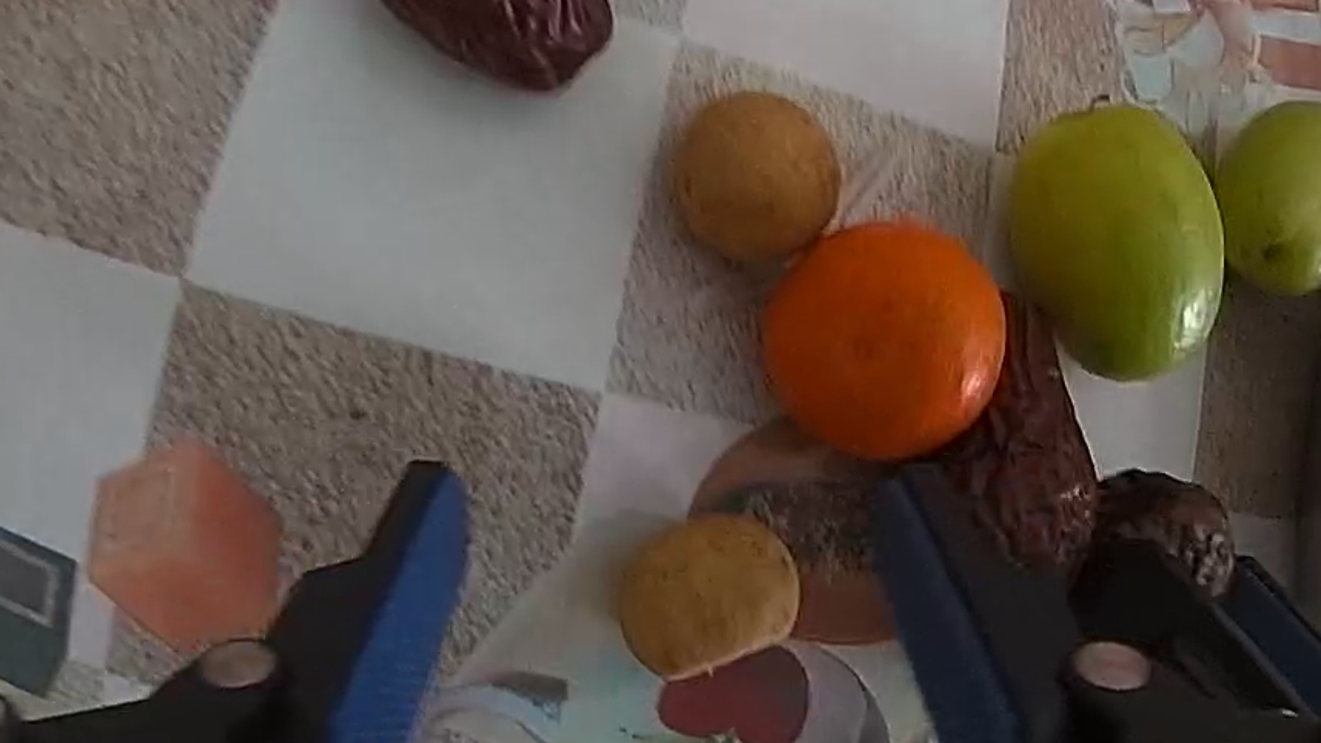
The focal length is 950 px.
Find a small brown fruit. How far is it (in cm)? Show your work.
Location: (754, 159)
Opposite edges: (756, 93), (756, 262)
Apparent size = 262 - 93 = 169 px
Real size: about 2.5 cm
Distance = focal length * real size / apparent size = 950 * 2.5 / 169 = 14.1 cm
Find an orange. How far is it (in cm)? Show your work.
Location: (882, 327)
Opposite edges: (763, 341), (1005, 341)
Apparent size = 1005 - 763 = 242 px
Real size: about 3.6 cm
Distance = focal length * real size / apparent size = 950 * 3.6 / 242 = 14.1 cm
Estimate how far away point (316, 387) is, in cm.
13.0
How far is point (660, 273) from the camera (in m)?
0.149
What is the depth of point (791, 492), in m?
0.150
